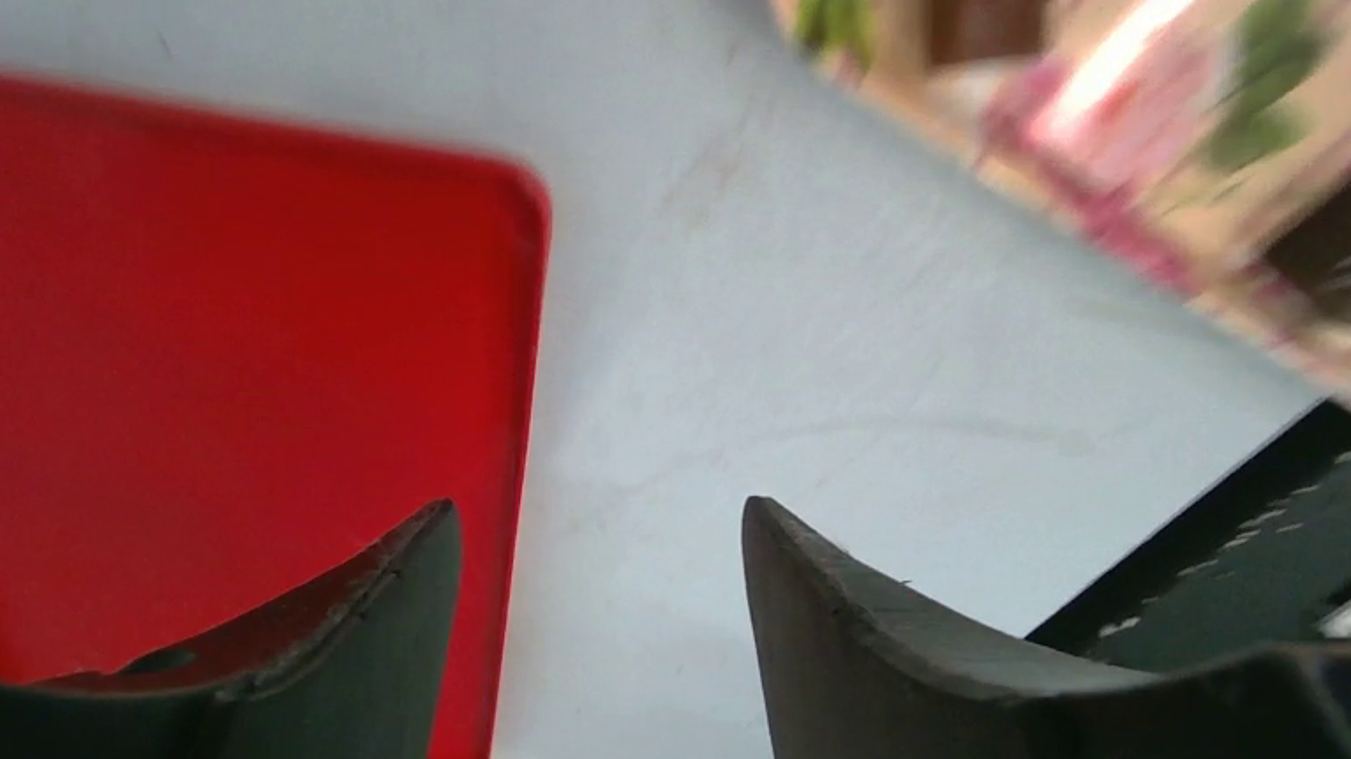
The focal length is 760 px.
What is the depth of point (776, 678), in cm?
11.5
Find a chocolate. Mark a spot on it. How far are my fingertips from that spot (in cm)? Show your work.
Where the fingertips would meet: at (596, 508), depth: about 14.9 cm
Chocolate: at (985, 32), depth: about 14.6 cm
Ahead = object depth - fingertip depth = 14.6 - 14.9 = -0.3 cm
Right of the fingertips: about 7.6 cm
Down from the fingertips: about -9.3 cm
Total distance = sqrt(ahead^2 + right^2 + down^2) = sqrt((-0.3)^2 + 7.6^2 + (-9.3)^2) = 12.0 cm
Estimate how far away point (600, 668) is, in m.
0.267
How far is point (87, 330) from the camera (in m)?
0.212
